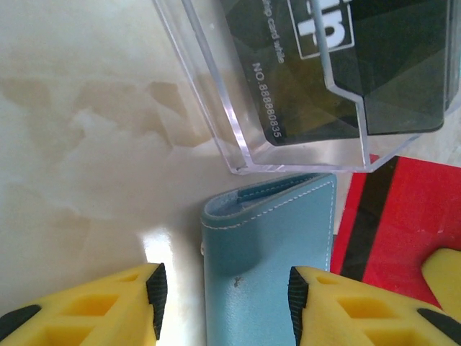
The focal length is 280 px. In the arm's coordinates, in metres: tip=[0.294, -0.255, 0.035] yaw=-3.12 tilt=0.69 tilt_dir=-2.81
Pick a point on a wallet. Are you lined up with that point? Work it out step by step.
Wallet: pixel (269, 227)
Where the gripper would land if lowered straight down: (225, 276)
Gap right in the picture ≈ 0.017 m
Gap up in the picture ≈ 0.014 m
Picture right, in the arm's axes = (cos(yaw), sin(yaw)) = (cos(-3.12), sin(-3.12)) = (-1.000, -0.022)
Picture up, in the arm's axes = (-sin(yaw), cos(yaw)) = (0.022, -1.000)
Move = gap right × picture right + gap up × picture up = 0.017 × (-1.000, -0.022) + 0.014 × (0.022, -1.000) = (-0.017, -0.014) m
New position = tip + move = (0.294, -0.255) + (-0.017, -0.014) = (0.277, -0.269) m
Distance to move = √((-0.017)² + (-0.014)²) = 0.022 m
Lined up (within 0.02 m)? 0.022 ≥ 0.02, so no
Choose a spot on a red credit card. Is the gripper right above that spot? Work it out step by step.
Red credit card: pixel (402, 214)
Where the gripper would land if lowered straight down: (225, 276)
Gap right in the picture ≈ 0.082 m
Gap up in the picture ≈ 0.008 m
Picture right, in the arm's axes = (cos(yaw), sin(yaw)) = (cos(-3.12), sin(-3.12)) = (-1.000, -0.022)
Picture up, in the arm's axes = (-sin(yaw), cos(yaw)) = (0.022, -1.000)
Move = gap right × picture right + gap up × picture up = 0.082 × (-1.000, -0.022) + 0.008 × (0.022, -1.000) = (-0.082, -0.010) m
New position = tip + move = (0.294, -0.255) + (-0.082, -0.010) = (0.212, -0.265) m
Distance to move = √((-0.082)² + (-0.010)²) = 0.083 m
Lined up (within 0.02 m)? 0.083 ≥ 0.02, so no
